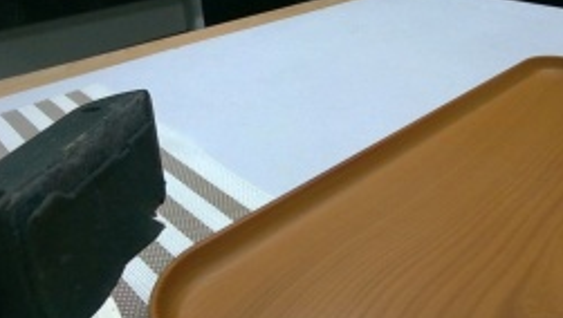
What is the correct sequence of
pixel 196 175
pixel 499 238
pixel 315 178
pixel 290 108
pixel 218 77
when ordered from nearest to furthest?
pixel 499 238 < pixel 315 178 < pixel 196 175 < pixel 290 108 < pixel 218 77

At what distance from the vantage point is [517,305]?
0.185m

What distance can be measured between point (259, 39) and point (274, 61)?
2.80 inches

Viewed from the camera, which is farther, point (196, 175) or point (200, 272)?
point (196, 175)

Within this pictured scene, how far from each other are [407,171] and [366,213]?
0.045 m

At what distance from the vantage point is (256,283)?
210mm

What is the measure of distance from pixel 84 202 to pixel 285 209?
0.177 metres

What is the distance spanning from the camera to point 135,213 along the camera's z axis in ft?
0.258

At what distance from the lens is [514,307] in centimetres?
18.5

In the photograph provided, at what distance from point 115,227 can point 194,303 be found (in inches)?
5.44

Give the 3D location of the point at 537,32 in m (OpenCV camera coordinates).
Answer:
(0.271, -0.134, 0.474)

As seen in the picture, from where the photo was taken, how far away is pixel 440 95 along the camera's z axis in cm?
36.6

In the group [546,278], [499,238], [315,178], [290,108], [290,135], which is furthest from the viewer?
[290,108]

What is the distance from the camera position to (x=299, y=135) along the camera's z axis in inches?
12.81

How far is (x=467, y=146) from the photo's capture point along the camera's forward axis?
0.290 meters

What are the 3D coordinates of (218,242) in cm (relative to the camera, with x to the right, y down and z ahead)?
(-2.6, 3.6, 22.1)

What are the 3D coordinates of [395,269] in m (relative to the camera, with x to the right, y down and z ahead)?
(0.050, 0.048, 0.210)

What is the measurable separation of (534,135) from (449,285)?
150 millimetres

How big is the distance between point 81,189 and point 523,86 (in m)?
0.368

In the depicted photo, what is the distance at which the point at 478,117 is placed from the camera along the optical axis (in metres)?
0.321

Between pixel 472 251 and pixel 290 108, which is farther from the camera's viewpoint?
pixel 290 108

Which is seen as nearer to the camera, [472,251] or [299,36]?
[472,251]

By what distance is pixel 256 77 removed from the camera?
419 mm
